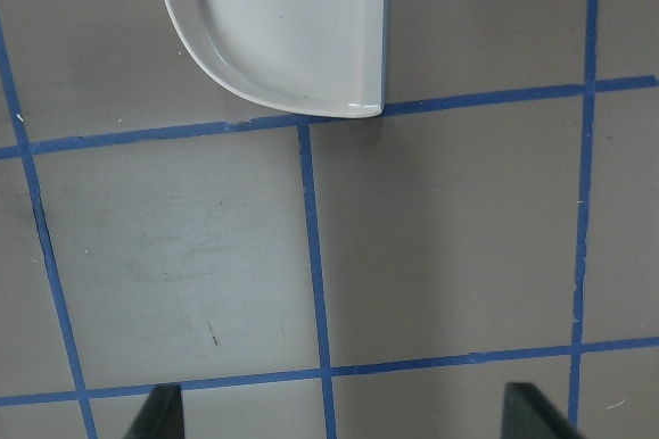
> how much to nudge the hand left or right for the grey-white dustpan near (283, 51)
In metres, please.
0.035 left
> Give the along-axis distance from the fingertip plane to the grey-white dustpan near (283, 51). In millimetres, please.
305
